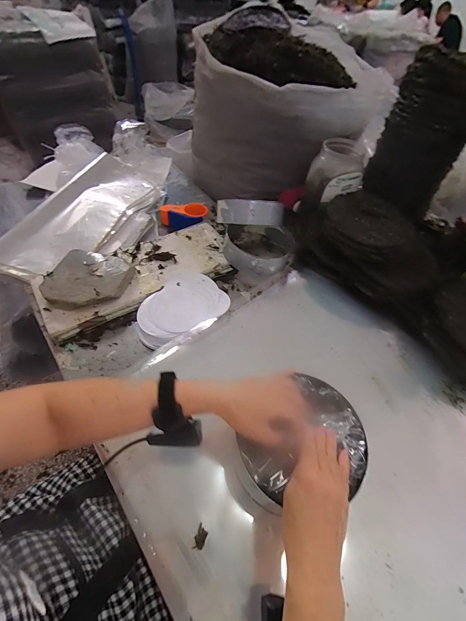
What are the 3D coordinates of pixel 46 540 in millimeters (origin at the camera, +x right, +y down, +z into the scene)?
(-231, 285, 337)

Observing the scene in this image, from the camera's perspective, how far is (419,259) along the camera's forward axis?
63.6 centimetres

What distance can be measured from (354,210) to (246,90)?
45.7 centimetres

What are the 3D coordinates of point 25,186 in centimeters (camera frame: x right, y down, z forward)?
(-77.6, -46.2, 103.0)

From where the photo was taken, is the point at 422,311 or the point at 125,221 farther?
the point at 125,221

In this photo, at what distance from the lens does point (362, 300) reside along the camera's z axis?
0.658 m

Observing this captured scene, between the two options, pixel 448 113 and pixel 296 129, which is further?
pixel 296 129

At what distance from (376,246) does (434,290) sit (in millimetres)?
152

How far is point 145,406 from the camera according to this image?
0.329 metres

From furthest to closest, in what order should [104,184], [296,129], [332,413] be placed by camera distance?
1. [104,184]
2. [296,129]
3. [332,413]

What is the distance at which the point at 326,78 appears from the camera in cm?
84.8

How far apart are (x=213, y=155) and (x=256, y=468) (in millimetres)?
1044

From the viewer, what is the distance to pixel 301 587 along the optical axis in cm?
25.1

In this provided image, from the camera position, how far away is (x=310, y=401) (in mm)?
408

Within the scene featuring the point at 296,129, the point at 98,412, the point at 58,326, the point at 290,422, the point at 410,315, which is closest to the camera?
the point at 98,412

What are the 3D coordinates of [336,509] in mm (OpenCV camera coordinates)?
(106, 205, 285)

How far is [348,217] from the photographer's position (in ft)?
2.188

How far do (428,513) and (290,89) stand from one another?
97.0 cm

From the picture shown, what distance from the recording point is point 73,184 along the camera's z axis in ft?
3.257

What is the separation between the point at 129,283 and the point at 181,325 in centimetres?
17.1

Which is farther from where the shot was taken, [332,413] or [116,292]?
[116,292]

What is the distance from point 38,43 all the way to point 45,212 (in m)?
1.682

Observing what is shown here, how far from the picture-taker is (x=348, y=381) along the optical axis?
0.536 m
